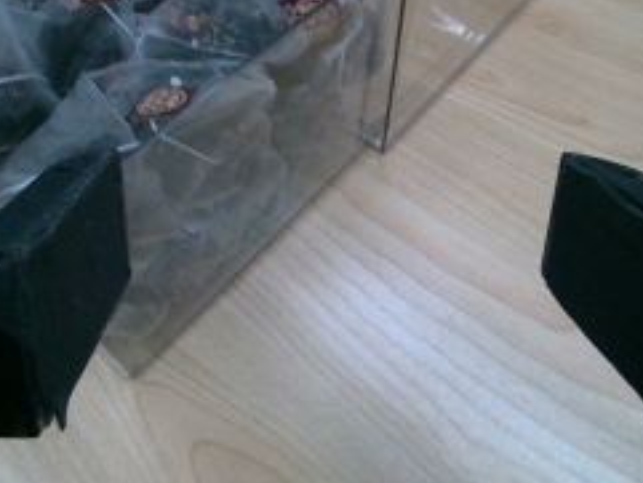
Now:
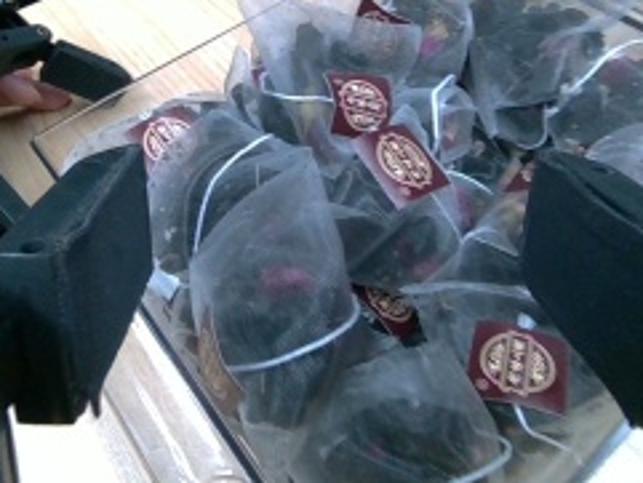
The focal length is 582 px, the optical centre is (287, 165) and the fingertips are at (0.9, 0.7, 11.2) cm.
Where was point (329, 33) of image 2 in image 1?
out of view
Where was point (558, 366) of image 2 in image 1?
[188, 97]
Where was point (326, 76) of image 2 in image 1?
out of view
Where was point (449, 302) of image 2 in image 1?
[120, 77]
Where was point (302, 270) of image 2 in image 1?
out of view
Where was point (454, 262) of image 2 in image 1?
[133, 57]
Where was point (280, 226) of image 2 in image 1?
out of view
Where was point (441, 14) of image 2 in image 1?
out of view
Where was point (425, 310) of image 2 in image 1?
[102, 84]
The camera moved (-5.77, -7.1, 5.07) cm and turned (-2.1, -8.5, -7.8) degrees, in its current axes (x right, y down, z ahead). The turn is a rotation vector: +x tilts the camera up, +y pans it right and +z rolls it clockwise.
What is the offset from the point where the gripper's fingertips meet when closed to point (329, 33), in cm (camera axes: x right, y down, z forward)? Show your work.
Same point in image 1: out of view, so can't triangulate
Depth ~ 16.7 cm
Right of the camera = (x - centre x) * depth / focal length = (329 - 287) * 16.7 / 582 = 1.2 cm
Down from the camera = (y - centre y) * depth / focal length = (33 - 165) * 16.7 / 582 = -3.8 cm
Offset = (right, down, depth) - fingertips = (1.2, -3.8, 16.7) - (0.9, 0.7, 11.2) = (0.3, -4.5, 5.5) cm
Is that point where the fingertips would close? no
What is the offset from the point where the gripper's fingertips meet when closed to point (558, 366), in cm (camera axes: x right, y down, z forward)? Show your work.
Same point in image 1: (188, 97)
Lens distortion: small
Corrected for the turn = (188, 97) rotated by (2.1, 8.5, 7.8) degrees = (286, 69)
Parallax in y = 69 - 366 = -297 px
Pixels from centre = 69 - 165 = -96 px
Depth = (focal length * move down - pixels from centre * move ahead) / parallax = (582 * (-7.1) - (-96) * 5.07) / (-297) = (-4132.2 - (-486.72)) / (-297) = -3645.48 / (-297) = 12.3 cm
Right of the camera = (x - centre x) * depth / focal length = (558 - 287) * 12.3 / 582 = 5.7 cm
Down from the camera = (y - centre y) * depth / focal length = (366 - 165) * 12.3 / 582 = 4.2 cm
Offset = (right, down, depth) - fingertips = (5.7, 4.2, 12.3) - (0.9, 0.7, 11.2) = (4.8, 3.5, 1.1) cm
Is that point where the fingertips would close? no
